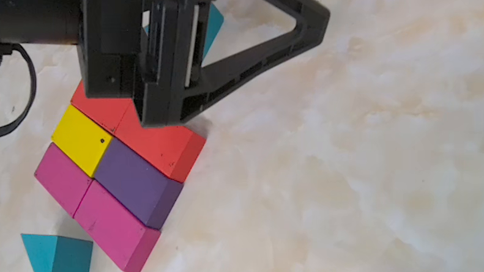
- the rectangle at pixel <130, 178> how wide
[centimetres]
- It's about 3.0 cm across.
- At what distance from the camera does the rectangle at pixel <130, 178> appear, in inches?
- Around 10.2 in.
